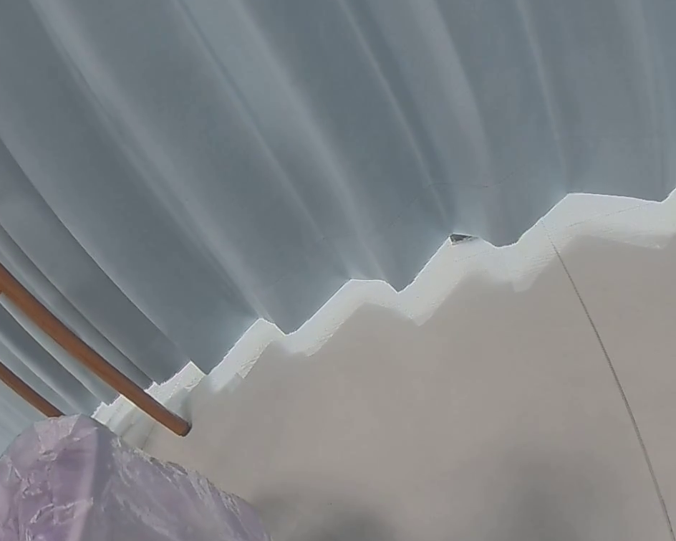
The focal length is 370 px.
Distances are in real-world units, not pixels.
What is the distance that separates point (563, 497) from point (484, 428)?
10.0cm

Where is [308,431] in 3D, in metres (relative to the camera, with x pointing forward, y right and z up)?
(0.420, -0.040, -0.188)

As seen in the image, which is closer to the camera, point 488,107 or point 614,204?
point 488,107

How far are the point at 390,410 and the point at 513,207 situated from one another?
293 mm

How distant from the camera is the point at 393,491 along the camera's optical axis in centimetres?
29.3

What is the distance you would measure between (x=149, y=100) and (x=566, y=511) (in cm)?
62.5

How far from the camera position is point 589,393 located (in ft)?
0.85

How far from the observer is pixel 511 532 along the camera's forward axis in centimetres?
20.5

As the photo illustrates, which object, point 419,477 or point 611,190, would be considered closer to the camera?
point 419,477

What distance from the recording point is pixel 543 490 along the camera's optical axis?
21.7cm

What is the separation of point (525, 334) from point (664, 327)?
0.474 feet

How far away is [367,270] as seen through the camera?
0.56 meters

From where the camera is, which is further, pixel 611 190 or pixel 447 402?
pixel 611 190

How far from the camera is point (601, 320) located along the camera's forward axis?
1.034ft

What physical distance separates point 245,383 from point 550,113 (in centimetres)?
58.9

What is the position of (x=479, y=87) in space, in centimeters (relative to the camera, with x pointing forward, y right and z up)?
(38.0, 14.1, 20.5)

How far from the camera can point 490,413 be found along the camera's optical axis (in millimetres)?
304

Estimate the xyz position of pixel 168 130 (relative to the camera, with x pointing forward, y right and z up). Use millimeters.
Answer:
(481, -220, 187)

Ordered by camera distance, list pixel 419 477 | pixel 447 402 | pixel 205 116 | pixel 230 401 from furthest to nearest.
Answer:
pixel 230 401, pixel 205 116, pixel 447 402, pixel 419 477

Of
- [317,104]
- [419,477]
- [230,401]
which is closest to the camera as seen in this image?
[419,477]

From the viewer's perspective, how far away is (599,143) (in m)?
0.41

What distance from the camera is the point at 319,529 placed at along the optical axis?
0.30 meters

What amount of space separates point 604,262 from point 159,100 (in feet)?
1.92
